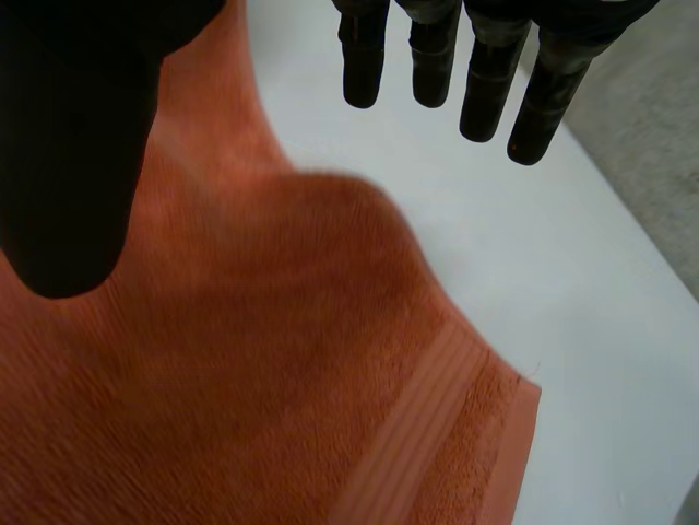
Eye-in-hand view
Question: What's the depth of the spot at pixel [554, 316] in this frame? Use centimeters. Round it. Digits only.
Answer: 32

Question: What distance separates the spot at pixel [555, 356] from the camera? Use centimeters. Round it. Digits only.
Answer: 29

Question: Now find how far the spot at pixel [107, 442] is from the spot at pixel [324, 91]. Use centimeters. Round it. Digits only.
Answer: 25

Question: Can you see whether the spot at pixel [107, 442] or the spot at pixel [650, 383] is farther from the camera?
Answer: spot at pixel [650, 383]

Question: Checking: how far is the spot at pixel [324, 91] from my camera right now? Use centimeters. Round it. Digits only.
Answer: 31

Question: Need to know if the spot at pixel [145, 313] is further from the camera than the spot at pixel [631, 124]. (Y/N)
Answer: N

